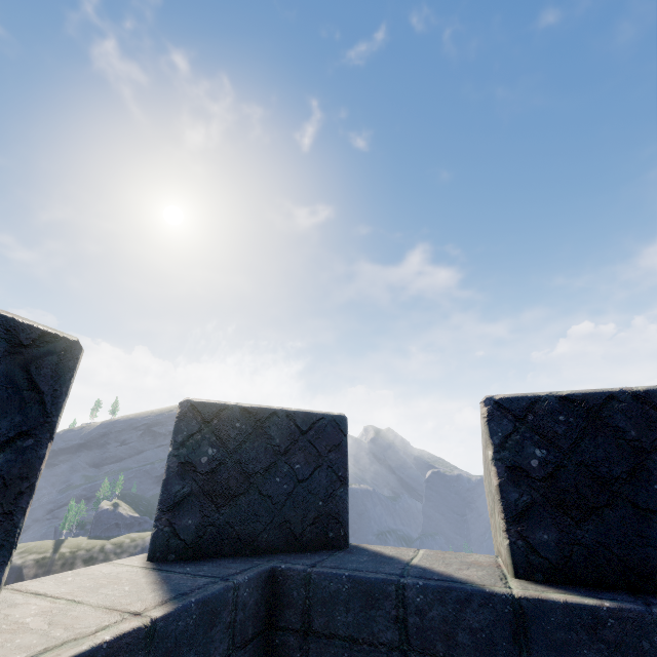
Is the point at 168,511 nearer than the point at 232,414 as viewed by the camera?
Yes

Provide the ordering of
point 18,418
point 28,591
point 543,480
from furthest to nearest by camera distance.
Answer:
point 543,480 > point 28,591 > point 18,418

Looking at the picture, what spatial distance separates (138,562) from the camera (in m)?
1.96

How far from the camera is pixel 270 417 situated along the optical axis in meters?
2.55

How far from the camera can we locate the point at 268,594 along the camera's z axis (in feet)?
6.07

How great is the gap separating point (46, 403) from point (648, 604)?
2618 mm

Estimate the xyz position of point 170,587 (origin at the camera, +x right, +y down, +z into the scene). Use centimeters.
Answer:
(-73, 120, 152)

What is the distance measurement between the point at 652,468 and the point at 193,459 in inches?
105

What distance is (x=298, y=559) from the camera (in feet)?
6.81

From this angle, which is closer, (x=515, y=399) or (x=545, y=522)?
(x=545, y=522)

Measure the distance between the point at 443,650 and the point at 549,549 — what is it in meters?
0.75

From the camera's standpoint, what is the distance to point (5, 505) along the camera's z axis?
1.06m

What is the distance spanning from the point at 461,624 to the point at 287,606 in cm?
91

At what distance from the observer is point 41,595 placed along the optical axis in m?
1.40

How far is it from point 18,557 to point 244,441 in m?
120

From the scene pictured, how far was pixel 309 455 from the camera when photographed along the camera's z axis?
8.44 ft

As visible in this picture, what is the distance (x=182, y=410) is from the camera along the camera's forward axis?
2.33 m

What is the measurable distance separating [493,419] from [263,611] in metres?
1.72

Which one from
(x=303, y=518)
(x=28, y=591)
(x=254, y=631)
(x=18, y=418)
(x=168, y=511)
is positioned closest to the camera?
(x=18, y=418)

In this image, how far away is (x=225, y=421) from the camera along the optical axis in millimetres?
2406

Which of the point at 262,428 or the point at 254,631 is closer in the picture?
the point at 254,631

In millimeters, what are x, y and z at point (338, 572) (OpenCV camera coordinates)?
(54, 1350, 1819)

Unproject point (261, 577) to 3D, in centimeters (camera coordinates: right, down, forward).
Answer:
(-37, 137, 181)
